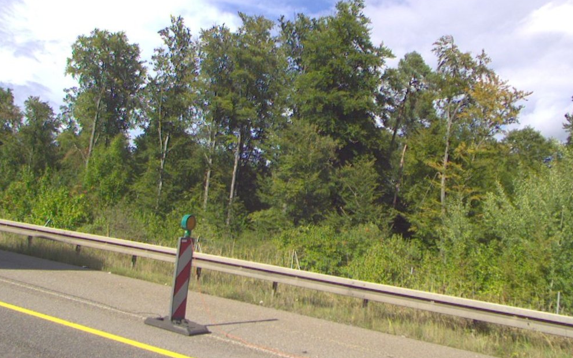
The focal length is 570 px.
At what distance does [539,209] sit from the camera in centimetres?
2275

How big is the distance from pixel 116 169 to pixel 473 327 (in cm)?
3931

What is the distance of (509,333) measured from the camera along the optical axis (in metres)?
9.37

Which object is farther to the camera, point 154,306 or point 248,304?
point 248,304

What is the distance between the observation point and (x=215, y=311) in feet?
30.1

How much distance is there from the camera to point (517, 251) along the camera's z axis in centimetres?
2390

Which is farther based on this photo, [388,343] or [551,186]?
[551,186]

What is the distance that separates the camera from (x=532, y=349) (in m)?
8.92

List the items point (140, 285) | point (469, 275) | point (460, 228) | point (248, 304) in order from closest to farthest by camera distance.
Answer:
point (248, 304) < point (140, 285) < point (469, 275) < point (460, 228)

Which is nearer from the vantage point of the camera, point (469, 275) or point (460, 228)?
point (469, 275)

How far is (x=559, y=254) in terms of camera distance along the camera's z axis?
22.1 m

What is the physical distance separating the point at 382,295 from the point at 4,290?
20.5ft

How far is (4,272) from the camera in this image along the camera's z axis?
10481mm

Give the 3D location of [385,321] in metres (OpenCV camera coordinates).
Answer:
(1.78, 2.46, 10.10)

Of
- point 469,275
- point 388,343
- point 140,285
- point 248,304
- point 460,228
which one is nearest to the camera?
point 388,343

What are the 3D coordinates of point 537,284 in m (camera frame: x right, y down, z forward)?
(8.18, 3.33, 18.52)

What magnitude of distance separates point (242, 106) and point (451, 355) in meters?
60.8

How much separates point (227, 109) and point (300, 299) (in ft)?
185

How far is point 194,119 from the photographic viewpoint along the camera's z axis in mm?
71370

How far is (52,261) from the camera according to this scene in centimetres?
1331

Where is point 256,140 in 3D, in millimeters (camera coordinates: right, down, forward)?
(-4114, -4983, 76723)

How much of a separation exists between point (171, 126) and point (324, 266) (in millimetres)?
56684

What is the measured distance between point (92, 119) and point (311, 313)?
75.7 metres
